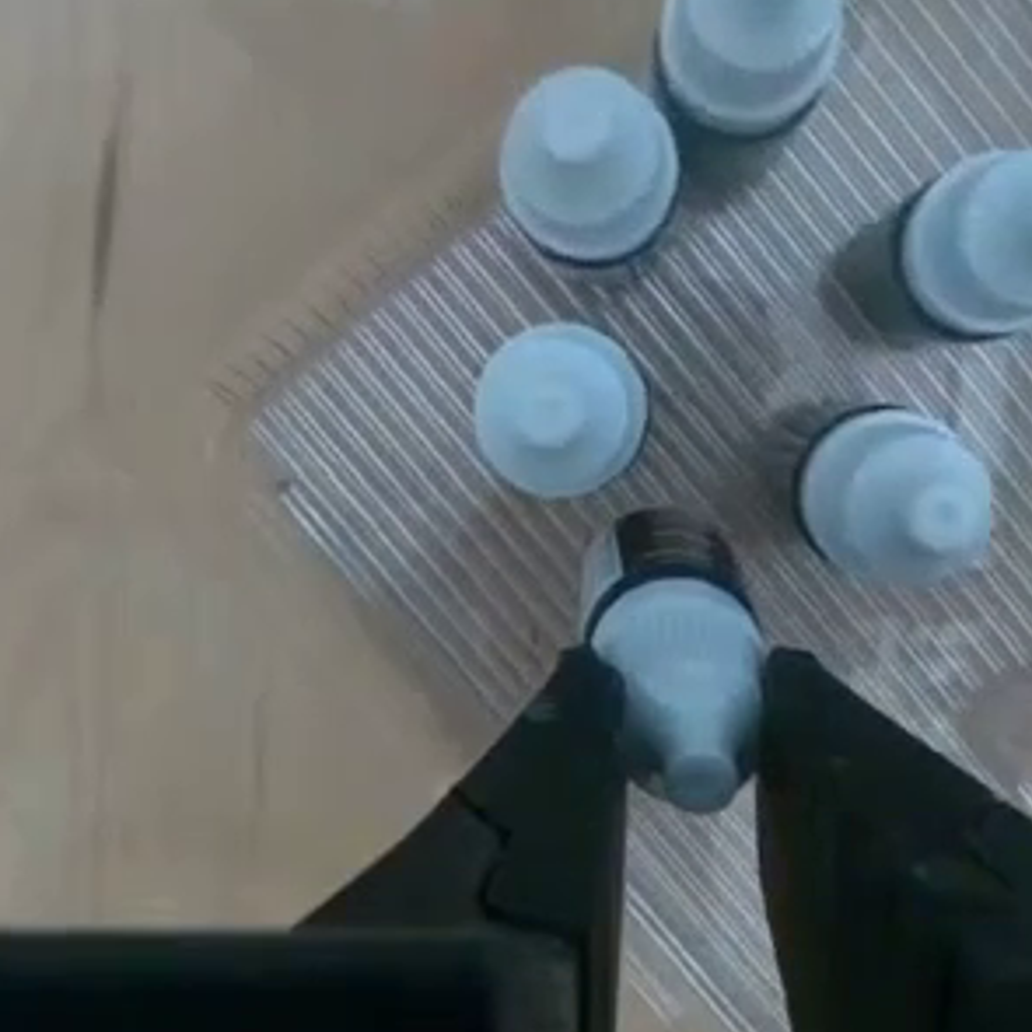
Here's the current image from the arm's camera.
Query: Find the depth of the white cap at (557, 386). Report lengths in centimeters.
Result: 10.9 centimeters
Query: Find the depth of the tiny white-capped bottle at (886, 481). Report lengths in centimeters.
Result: 10.9 centimeters
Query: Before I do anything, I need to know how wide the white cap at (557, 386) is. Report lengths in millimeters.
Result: 17 millimeters
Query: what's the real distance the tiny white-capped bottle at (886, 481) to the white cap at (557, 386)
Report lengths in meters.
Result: 0.033 meters
